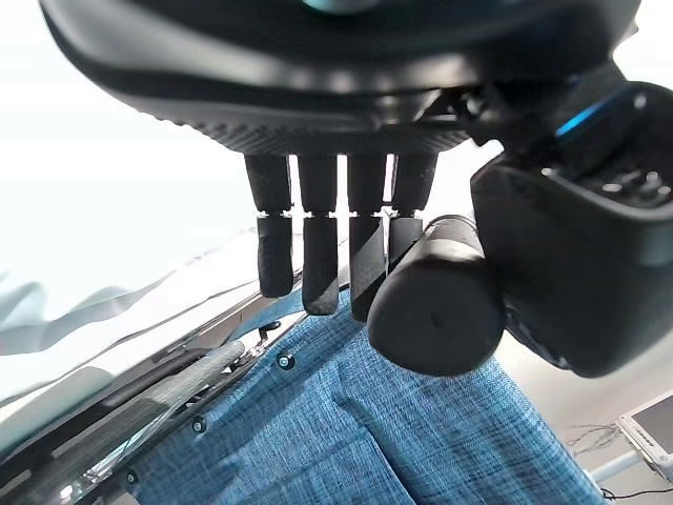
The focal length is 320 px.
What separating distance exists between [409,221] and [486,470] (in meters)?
0.198

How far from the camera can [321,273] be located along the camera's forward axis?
12.7 cm

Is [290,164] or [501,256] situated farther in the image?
[290,164]

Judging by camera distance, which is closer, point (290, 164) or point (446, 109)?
point (446, 109)

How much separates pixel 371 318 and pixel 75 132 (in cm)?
19.7

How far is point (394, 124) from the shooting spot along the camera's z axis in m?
0.065

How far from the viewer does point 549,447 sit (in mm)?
204

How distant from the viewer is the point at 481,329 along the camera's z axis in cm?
6.7

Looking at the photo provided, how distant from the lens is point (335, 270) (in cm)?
12.9

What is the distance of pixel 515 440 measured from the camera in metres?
0.209

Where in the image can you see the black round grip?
(437, 305)

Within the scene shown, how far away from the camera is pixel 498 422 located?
213 millimetres

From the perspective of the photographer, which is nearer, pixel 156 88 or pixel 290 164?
pixel 156 88

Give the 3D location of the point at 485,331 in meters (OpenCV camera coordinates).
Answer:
(0.028, 0.014, 0.067)

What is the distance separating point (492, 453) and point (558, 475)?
4.0 cm

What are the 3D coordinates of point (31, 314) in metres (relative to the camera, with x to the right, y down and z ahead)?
(-0.165, 0.025, 0.163)

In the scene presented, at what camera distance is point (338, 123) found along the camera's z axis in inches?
2.45

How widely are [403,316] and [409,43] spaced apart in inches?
1.97
